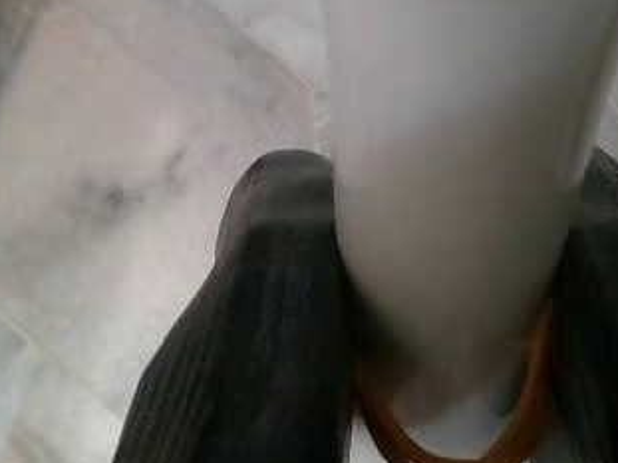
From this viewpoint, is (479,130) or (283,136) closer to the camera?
(479,130)

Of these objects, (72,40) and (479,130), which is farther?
(72,40)

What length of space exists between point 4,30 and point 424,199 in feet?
2.425

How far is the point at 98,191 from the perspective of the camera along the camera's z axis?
724mm

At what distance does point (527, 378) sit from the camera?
3.02 inches

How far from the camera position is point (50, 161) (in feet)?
2.389

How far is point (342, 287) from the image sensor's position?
0.071 metres

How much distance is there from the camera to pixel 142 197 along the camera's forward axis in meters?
0.718

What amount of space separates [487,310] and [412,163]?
1.6 cm

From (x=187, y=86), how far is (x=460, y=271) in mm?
660

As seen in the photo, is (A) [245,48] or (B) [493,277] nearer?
(B) [493,277]

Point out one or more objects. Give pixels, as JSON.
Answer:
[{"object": "pale handle", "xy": [489, 60]}, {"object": "orange band", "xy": [454, 458]}]

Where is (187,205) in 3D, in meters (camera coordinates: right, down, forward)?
(-0.104, -0.024, 0.712)

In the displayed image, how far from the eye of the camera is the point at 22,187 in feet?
2.409

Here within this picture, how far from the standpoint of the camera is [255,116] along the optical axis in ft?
2.284

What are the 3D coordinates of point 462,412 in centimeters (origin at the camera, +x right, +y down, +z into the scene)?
(1.4, 1.7, 7.7)

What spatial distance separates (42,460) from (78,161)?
0.866 ft

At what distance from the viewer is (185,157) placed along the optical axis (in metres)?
0.708
